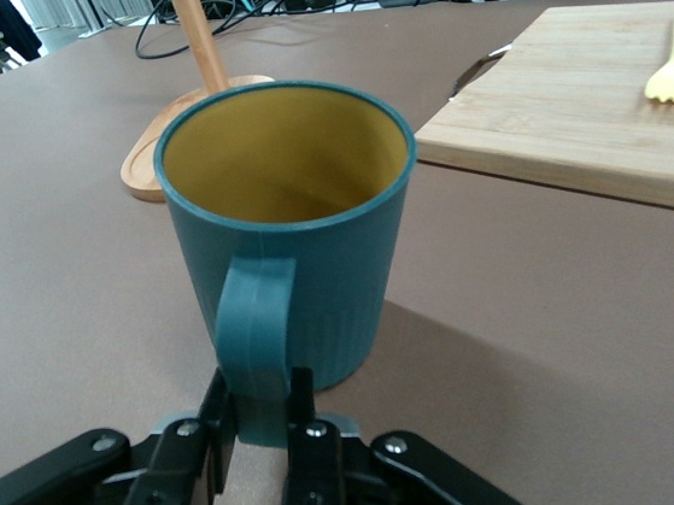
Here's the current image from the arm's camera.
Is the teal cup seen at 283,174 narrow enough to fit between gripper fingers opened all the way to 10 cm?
Yes.
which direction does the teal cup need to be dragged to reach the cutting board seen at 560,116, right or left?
Right.
